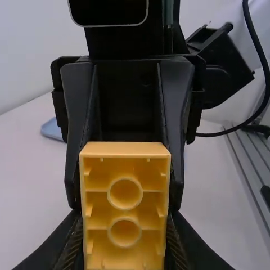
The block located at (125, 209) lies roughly 2 cm from the fingertips.
